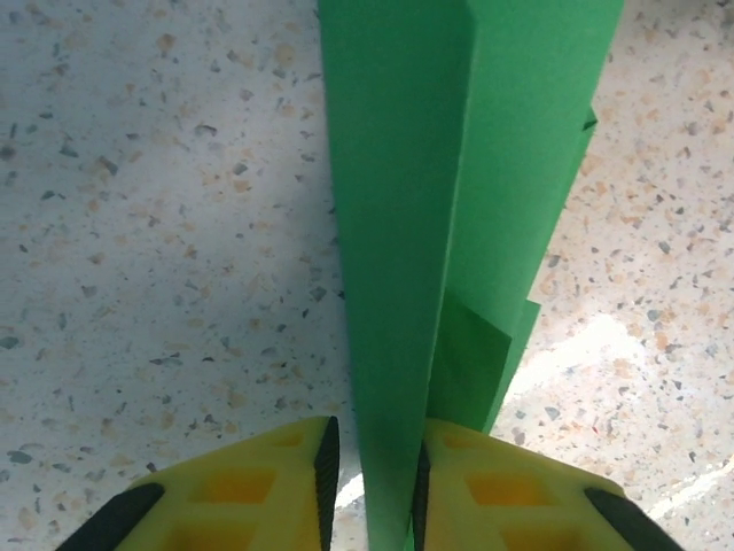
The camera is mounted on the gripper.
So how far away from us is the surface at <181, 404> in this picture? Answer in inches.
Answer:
4.0 inches
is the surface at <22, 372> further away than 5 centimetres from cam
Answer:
yes
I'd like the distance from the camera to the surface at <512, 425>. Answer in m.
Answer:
0.106 metres
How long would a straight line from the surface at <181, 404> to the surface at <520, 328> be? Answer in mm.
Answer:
79 millimetres
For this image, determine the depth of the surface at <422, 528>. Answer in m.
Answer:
0.071 metres
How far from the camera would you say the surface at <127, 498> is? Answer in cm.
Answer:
6.0 centimetres
